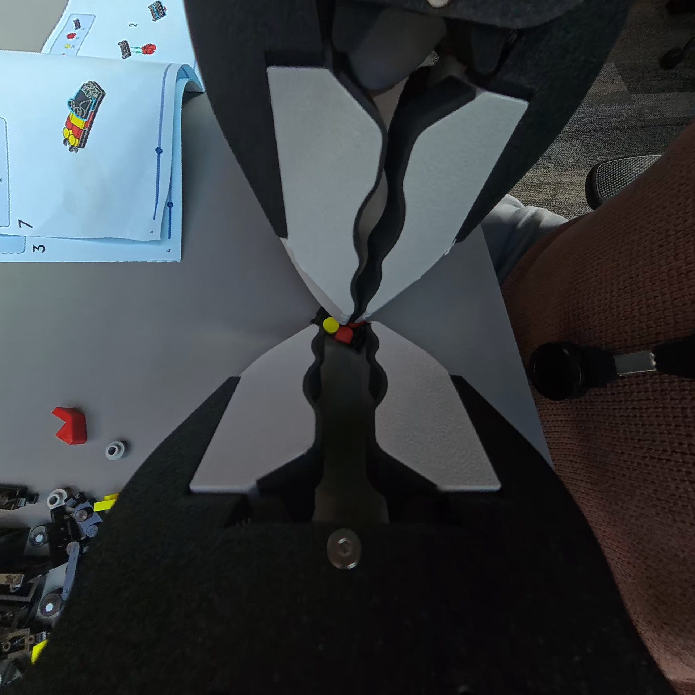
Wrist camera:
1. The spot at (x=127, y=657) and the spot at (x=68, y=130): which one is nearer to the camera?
The spot at (x=127, y=657)
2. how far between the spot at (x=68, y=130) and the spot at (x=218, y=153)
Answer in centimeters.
7.2 cm
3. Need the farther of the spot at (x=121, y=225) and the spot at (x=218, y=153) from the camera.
The spot at (x=218, y=153)
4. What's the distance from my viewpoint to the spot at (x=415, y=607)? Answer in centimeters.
4.3 cm
